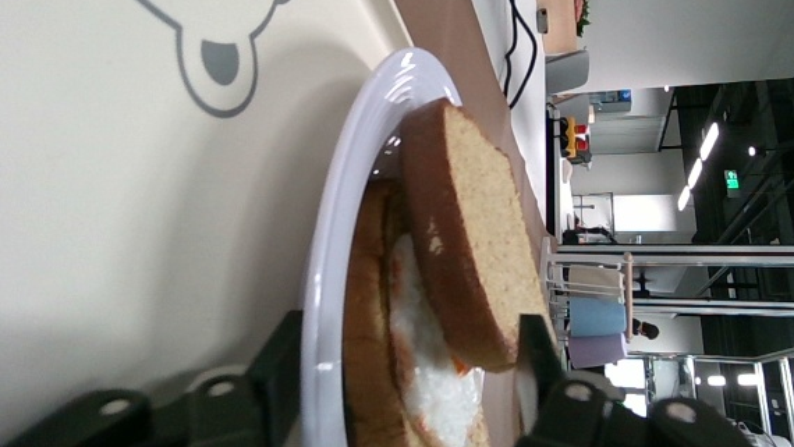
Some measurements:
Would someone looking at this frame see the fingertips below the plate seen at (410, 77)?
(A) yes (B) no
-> (A) yes
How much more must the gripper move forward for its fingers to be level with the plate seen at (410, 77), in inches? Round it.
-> 2 in
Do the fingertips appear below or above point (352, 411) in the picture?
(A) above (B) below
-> (A) above
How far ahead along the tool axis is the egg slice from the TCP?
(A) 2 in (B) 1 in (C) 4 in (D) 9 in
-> (B) 1 in
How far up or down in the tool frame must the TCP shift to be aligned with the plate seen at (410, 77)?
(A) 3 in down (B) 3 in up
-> (B) 3 in up
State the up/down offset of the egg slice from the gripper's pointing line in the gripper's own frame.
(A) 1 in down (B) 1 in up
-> (A) 1 in down
